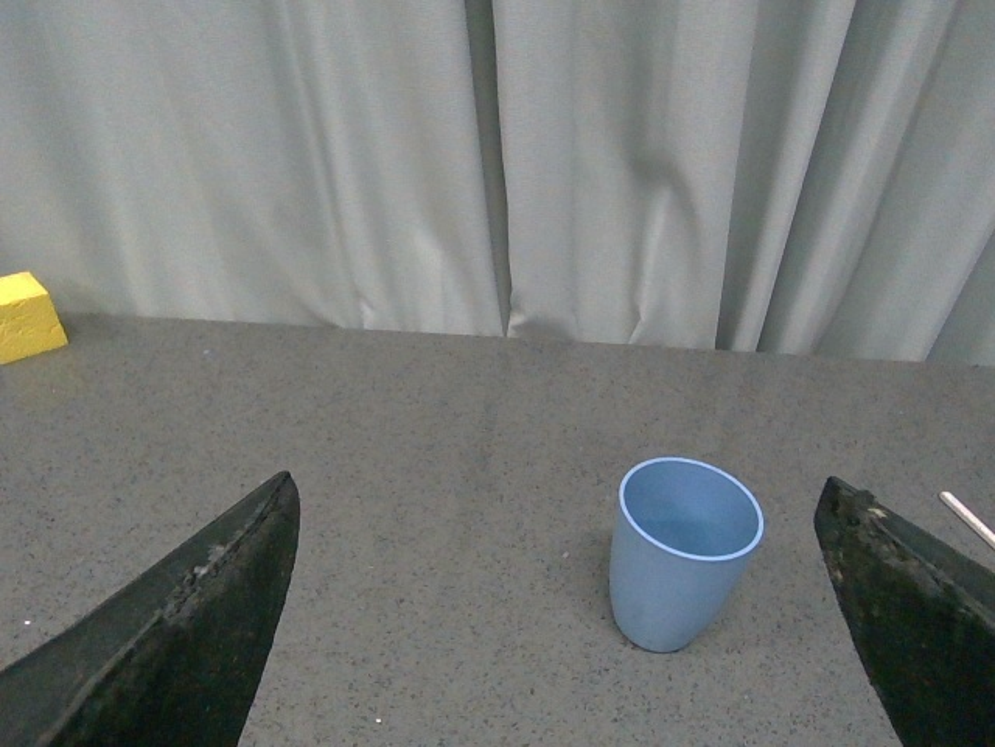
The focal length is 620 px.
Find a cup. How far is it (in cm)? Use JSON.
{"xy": [677, 568], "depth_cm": 31.8}
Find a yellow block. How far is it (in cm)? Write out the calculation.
Position in the image: (28, 316)
Opposite edges: (34, 276), (34, 355)
Size in the image = 355 - 276 = 79 px
Actual size ≈ 8.0 cm
Distance = focal length × actual size / size in the image = 620 × 8.0 / 79 = 62.8 cm
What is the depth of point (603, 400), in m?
0.614
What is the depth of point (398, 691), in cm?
35.1
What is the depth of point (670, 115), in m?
0.562
